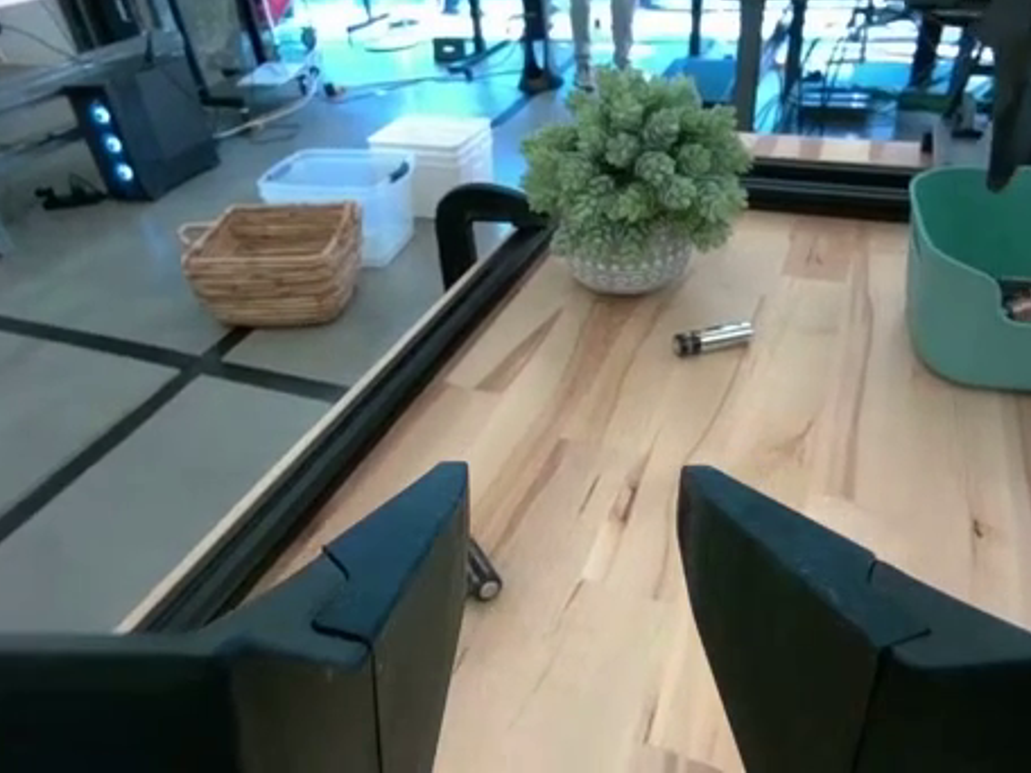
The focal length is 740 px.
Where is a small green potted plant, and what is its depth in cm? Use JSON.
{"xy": [634, 170], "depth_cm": 44.7}
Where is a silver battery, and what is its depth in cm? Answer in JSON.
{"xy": [699, 342], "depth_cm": 45.8}
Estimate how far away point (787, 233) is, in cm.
57.8
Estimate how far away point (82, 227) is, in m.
2.911
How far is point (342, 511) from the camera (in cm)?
37.5
